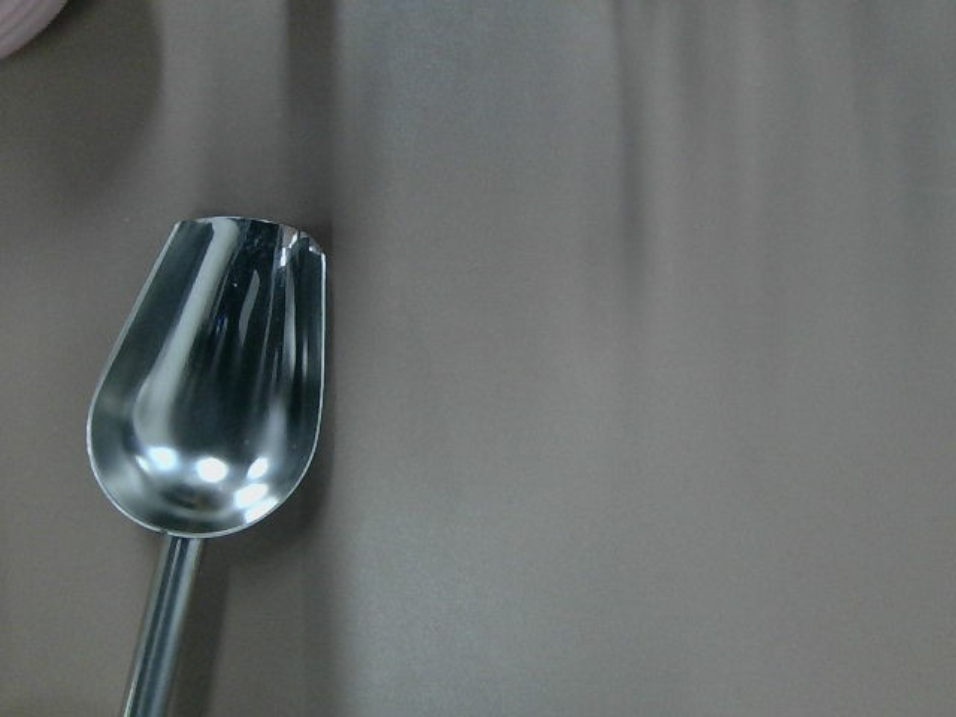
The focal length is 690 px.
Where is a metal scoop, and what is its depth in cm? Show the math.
Location: (211, 389)
Edge pixels: (88, 418), (280, 504)
Apparent size = √((280 − 88)² + (504 − 418)²) = 210 px
Physical size ≈ 8.5 cm
Depth = focal length × physical size ÷ apparent size = 690 × 8.5 ÷ 210 = 27.9 cm
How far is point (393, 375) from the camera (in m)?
0.336
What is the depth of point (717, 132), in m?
0.340
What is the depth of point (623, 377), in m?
0.341
